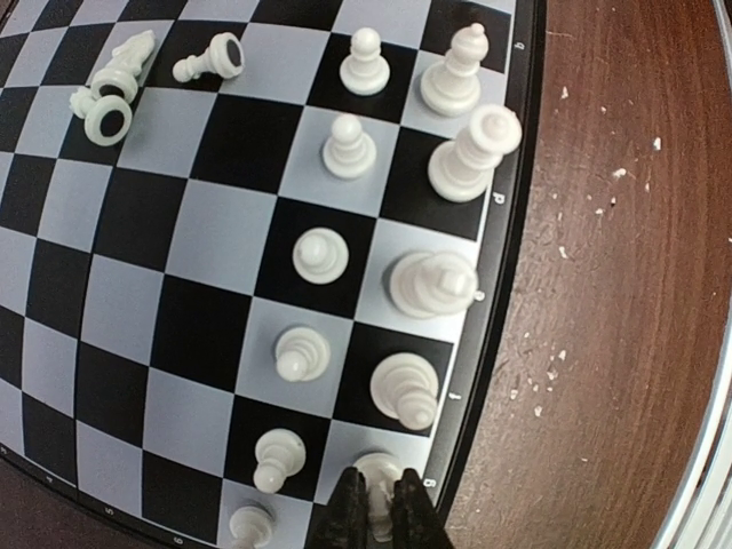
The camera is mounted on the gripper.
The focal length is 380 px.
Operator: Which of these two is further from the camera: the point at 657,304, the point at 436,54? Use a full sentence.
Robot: From the camera's viewpoint, the farther of the point at 657,304 and the point at 436,54 is the point at 657,304.
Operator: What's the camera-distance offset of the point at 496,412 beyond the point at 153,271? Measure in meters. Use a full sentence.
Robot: Depth-wise, the point at 496,412 exceeds the point at 153,271 by 0.022 meters.
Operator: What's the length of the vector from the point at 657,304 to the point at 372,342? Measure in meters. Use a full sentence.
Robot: The direct distance between the point at 657,304 and the point at 372,342 works out to 0.126 meters.
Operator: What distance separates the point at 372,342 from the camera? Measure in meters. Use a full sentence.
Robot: Looking through the camera, the point at 372,342 is about 0.115 meters away.
